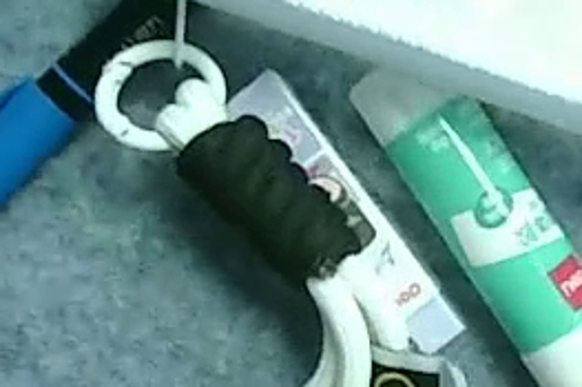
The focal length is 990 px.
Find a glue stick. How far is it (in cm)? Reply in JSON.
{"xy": [580, 352], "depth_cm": 18.5}
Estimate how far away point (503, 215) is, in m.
0.18
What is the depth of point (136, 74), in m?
0.19
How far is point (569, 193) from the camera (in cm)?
20.0
